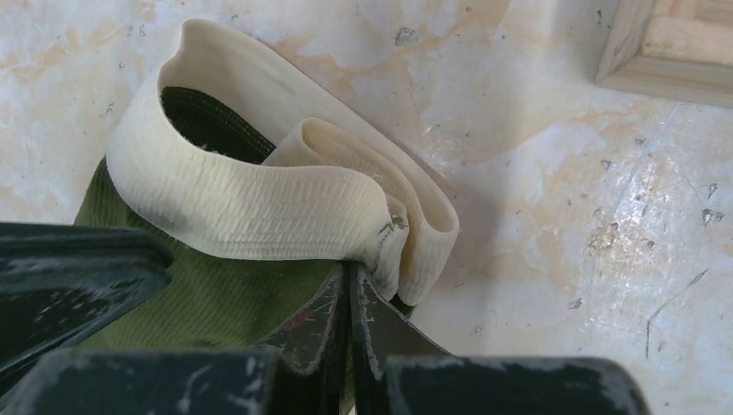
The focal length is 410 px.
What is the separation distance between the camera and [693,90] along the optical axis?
0.311 ft

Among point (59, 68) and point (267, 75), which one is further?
point (59, 68)

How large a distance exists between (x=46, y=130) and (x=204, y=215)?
0.151 metres

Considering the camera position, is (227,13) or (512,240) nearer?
(512,240)

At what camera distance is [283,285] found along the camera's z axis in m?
0.150

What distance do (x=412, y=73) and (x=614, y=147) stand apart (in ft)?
0.213

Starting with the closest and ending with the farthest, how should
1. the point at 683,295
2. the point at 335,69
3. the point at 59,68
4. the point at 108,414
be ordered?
the point at 108,414
the point at 683,295
the point at 335,69
the point at 59,68

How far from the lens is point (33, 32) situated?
0.630ft

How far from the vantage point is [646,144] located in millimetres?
116

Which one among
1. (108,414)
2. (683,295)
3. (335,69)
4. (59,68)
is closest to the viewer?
(108,414)

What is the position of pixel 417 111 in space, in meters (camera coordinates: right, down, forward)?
(0.017, -0.032, 0.136)

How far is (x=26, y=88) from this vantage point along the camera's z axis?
7.86 inches

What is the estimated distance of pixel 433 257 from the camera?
125mm

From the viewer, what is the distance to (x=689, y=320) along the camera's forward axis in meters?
0.118

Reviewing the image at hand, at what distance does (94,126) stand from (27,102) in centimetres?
4.7

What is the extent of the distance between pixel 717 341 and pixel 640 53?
95 mm

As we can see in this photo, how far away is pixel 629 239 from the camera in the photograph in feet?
0.396

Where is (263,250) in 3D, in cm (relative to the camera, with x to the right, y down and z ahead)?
(-3.0, 1.2, 11.8)

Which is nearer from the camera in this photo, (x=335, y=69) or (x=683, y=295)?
(x=683, y=295)

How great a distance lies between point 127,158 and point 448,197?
0.317ft

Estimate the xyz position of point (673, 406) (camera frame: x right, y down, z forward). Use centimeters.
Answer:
(9.4, 6.1, 12.3)

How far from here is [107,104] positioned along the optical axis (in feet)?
0.600
